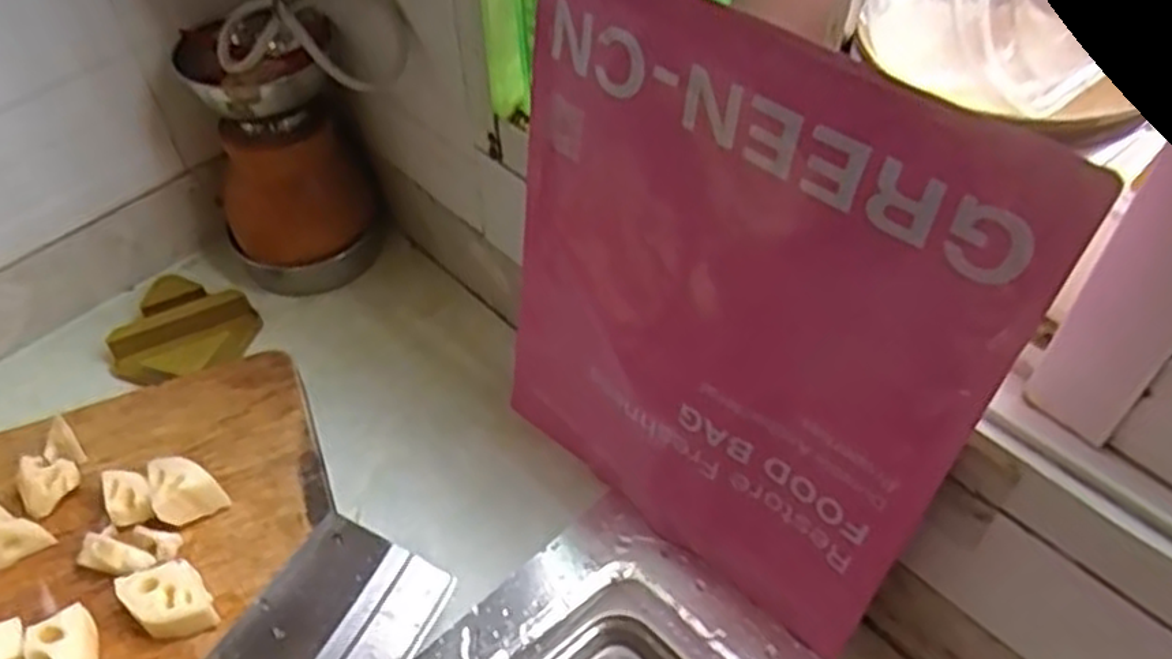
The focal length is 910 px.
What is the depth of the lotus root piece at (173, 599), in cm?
50.8
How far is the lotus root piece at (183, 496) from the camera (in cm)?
55.0
